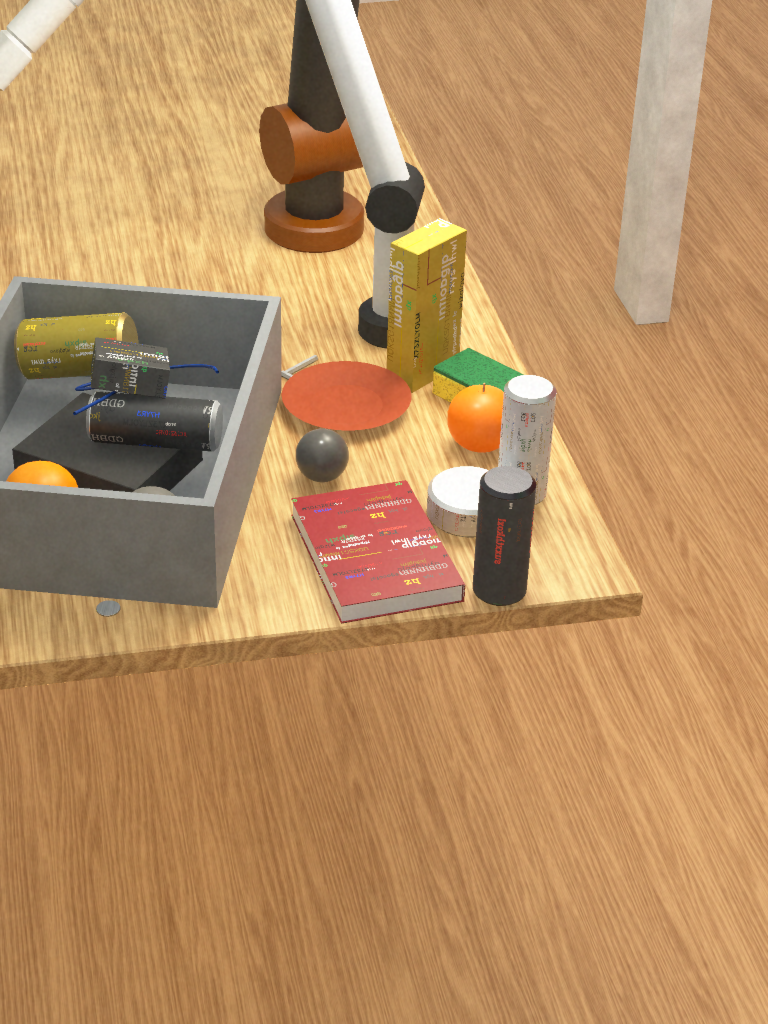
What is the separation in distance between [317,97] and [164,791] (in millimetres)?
934

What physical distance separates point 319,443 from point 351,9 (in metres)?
0.47

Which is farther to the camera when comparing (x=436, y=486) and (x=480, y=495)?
(x=436, y=486)

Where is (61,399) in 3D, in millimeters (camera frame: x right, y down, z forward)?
(-361, -126, 2041)

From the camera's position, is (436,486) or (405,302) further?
(405,302)

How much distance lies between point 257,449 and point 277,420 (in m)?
0.10

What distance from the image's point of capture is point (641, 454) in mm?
3137

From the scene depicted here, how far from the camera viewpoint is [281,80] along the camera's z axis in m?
2.80

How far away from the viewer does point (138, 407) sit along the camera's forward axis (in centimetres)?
186.4

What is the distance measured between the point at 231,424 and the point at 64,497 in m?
0.19

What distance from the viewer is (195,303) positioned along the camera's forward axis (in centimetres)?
200.9

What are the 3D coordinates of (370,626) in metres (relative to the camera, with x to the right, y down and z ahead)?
(-0.013, 0.109, 1.741)

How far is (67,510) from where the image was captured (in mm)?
1704

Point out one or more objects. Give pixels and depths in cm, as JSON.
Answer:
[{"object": "plate", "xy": [346, 395], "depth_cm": 206.1}, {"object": "book", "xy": [376, 551], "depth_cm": 179.6}]

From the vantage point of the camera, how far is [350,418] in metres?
2.02

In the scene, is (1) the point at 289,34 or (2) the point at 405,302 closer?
(2) the point at 405,302

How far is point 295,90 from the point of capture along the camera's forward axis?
7.357 feet

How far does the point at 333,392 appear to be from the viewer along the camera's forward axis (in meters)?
2.07
